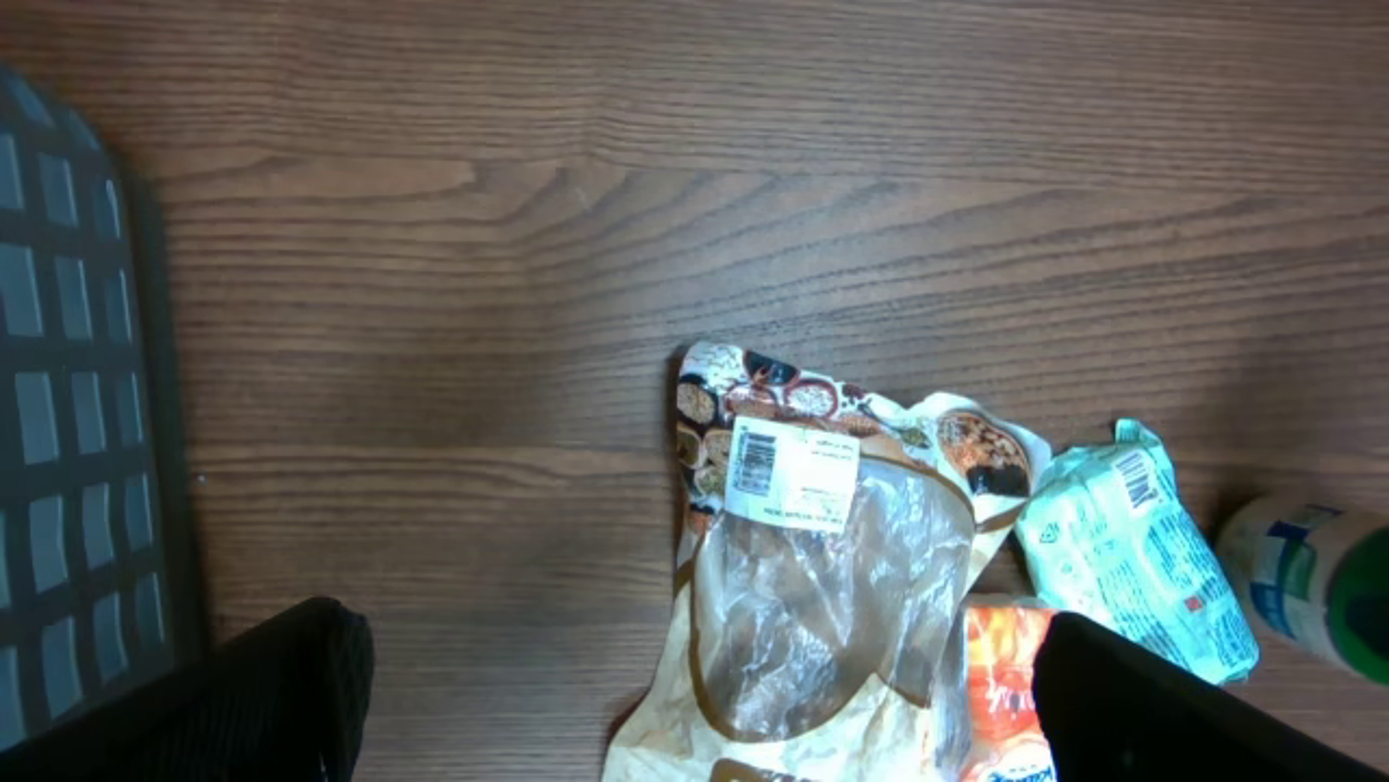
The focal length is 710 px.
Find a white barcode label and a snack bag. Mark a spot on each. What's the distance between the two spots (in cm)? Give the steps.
White barcode label: at (793, 470), depth ≈ 27.0 cm
Snack bag: at (840, 485), depth ≈ 27.0 cm
Difference across the image ≈ 1.9 cm
Depth difference = 27.0 − 27.0 = 0.0 cm
Total distance = √(difference across the image² + depth difference²) = √(1.9² + 0.0²) = 1.9 cm
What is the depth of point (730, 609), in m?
0.289
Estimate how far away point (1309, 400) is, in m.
0.340
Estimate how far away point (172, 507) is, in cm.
28.5
